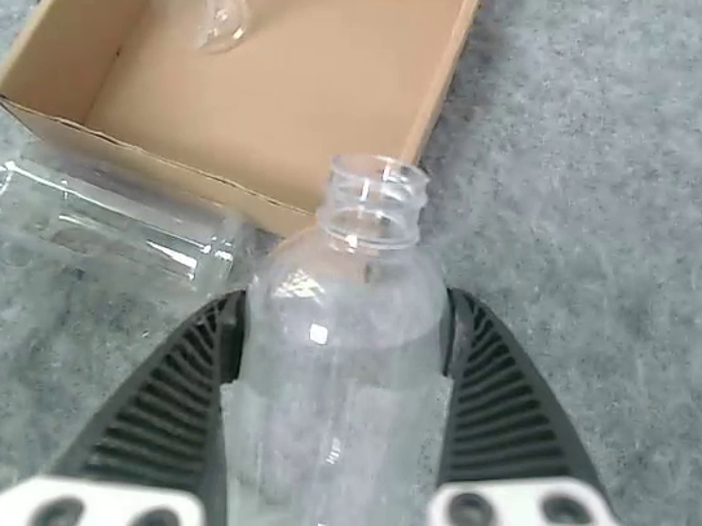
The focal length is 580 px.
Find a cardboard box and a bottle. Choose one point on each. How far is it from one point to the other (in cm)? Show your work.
Cardboard box: pixel (365, 3), depth ≈ 29.2 cm
Bottle: pixel (332, 389), depth ≈ 12.8 cm
Offset across the image ≈ 14.5 cm
Depth offset = 29.2 - 12.8 = 16.4 cm
Distance = √(offset across the image² + depth offset²) = √(14.5² + 16.4²) = 21.9 cm
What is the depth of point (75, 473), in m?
0.08
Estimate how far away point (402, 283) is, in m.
0.13
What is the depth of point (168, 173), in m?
0.22
